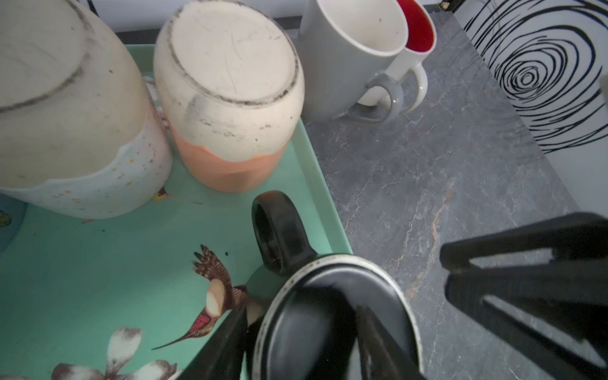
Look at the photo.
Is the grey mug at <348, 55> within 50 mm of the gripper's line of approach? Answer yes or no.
no
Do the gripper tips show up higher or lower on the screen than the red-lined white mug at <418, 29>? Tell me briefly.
The gripper tips are lower in the photo.
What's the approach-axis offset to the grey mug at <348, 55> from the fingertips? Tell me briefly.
112 mm forward.
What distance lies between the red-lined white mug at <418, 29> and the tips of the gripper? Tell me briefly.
Close to 289 mm.
